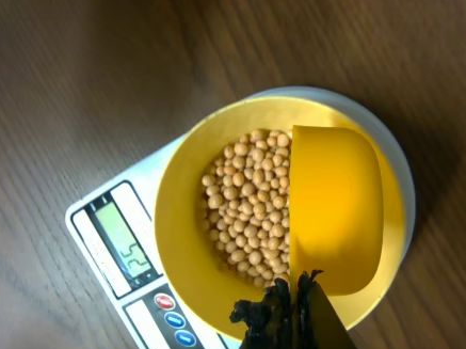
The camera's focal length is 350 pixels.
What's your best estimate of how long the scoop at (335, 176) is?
0.060 meters.
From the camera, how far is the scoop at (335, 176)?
Roughly 0.120 meters from the viewpoint.
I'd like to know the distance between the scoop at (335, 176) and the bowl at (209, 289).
My estimate is 0.103 meters.
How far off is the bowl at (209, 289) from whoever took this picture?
The bowl at (209, 289) sits about 0.183 meters away.
